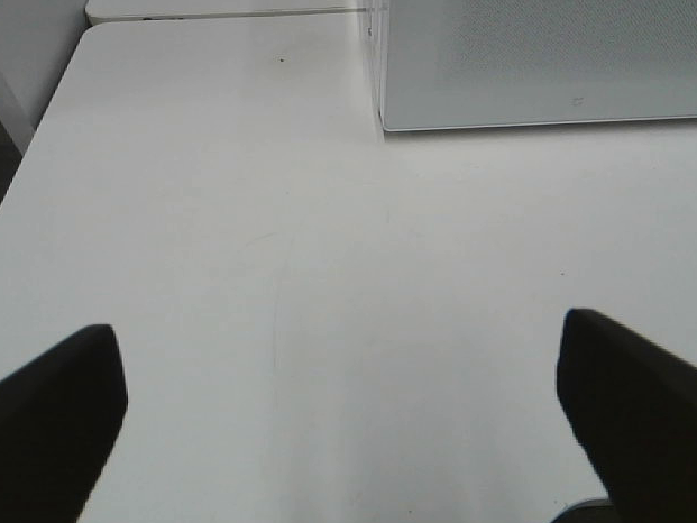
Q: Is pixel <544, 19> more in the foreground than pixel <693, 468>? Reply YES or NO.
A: NO
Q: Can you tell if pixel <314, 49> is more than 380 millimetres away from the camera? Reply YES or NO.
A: YES
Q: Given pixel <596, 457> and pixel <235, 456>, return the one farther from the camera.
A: Pixel <235, 456>
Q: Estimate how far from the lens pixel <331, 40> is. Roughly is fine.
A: 647 millimetres
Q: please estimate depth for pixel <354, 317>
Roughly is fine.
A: 424 millimetres
